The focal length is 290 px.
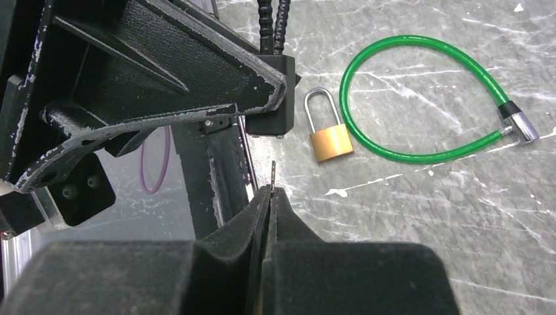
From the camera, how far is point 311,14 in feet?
1.56

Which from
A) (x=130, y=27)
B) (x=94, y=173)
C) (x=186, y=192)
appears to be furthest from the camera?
(x=186, y=192)

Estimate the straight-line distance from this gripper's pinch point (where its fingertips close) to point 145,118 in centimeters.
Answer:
7.0

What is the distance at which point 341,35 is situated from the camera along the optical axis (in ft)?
1.50

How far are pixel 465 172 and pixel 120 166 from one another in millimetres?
581

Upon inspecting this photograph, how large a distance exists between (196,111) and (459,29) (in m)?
0.45

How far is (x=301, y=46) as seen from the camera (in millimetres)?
472

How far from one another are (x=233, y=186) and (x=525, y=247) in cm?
41.5

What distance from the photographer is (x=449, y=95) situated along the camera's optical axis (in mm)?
404

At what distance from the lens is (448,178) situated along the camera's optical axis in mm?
392

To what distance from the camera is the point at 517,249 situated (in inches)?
14.22

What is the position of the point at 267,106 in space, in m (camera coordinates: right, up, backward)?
(-0.006, 0.018, -0.104)

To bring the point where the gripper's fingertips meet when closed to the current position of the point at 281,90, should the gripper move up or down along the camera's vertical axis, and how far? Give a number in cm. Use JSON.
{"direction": "up", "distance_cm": 4.2}

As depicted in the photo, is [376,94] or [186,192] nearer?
[376,94]

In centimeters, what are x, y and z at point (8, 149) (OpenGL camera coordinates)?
(-10.9, 0.2, -11.2)

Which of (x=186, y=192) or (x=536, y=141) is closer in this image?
(x=536, y=141)

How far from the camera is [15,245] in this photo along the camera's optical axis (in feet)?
1.95

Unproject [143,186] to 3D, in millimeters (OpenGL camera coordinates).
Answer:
(-255, -55, -520)

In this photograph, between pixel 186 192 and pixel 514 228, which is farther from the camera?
pixel 186 192

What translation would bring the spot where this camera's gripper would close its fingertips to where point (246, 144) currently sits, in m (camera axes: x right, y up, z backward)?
(-0.056, 0.039, -0.329)

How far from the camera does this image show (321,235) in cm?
42.8

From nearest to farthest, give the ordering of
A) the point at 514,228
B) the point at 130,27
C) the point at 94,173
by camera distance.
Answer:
the point at 130,27
the point at 94,173
the point at 514,228

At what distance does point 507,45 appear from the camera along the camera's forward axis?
0.39 m

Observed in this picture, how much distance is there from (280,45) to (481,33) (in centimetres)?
42.8

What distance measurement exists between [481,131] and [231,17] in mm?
447

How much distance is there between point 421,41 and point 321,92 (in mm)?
163

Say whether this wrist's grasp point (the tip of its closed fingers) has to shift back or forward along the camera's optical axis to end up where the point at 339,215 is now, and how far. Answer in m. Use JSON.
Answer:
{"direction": "forward", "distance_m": 0.276}
